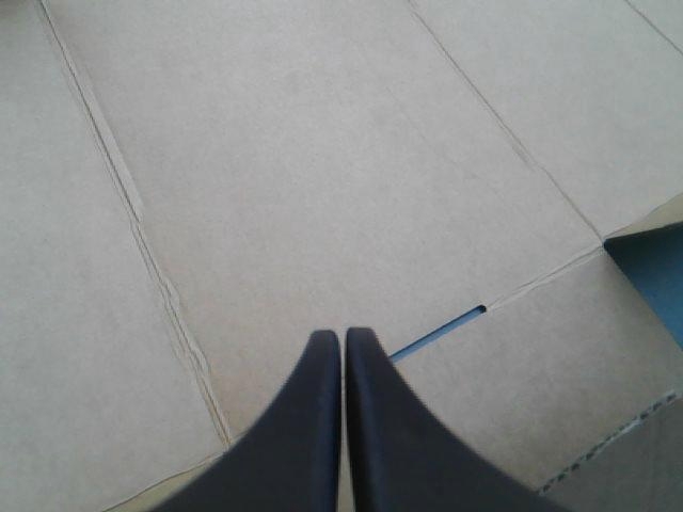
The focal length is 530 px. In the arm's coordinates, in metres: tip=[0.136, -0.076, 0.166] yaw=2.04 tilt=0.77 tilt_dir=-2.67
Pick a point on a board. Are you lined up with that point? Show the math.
Board: at (320, 160)
Where the gripper would land if lowered straight down: (343, 407)
Gap right in the picture: about -0.008 m
Gap up in the picture: about 0.115 m
Picture right, in the arm's axes = (cos(yaw), sin(yaw)) = (cos(2.04), sin(2.04)) = (-0.452, 0.892)
Picture up, in the arm's axes = (-sin(yaw), cos(yaw)) = (-0.892, -0.452)
Move = gap right * picture right + gap up * picture up = -0.008 * (-0.452, 0.892) + 0.115 * (-0.892, -0.452) = (-0.099, -0.059) m
Goal = tip + move = (0.136, -0.076) + (-0.099, -0.059) = (0.037, -0.135) m
Length of the move = sqrt((-0.099)^2 + (-0.059)^2) = 0.115 m
Lined up (within 0.02 m)? 0.115 >= 0.02, so no
